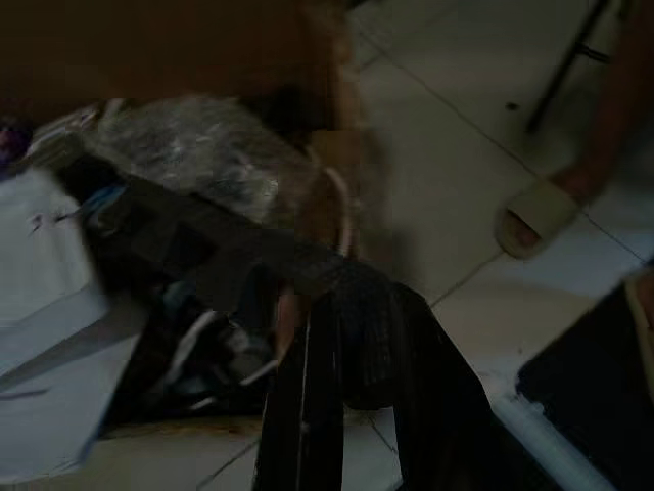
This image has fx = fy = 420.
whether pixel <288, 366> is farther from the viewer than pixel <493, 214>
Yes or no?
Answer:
no
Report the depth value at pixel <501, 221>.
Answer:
~32.9 inches
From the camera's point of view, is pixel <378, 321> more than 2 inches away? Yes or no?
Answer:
yes
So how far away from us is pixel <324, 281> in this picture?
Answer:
~4.6 inches
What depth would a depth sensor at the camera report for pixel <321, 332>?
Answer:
~3.5 inches
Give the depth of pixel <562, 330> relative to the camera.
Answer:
~29.0 inches
